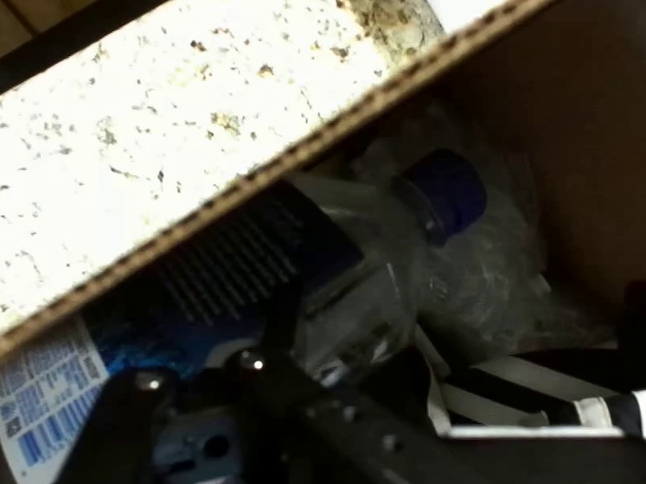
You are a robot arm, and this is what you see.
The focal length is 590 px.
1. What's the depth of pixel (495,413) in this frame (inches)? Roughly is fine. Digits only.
9
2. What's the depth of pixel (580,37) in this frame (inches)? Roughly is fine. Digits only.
6
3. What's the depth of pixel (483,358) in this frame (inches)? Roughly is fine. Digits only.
9
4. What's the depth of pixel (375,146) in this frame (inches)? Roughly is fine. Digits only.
9
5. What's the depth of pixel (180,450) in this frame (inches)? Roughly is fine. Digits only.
4
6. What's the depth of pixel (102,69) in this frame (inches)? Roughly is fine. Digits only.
13
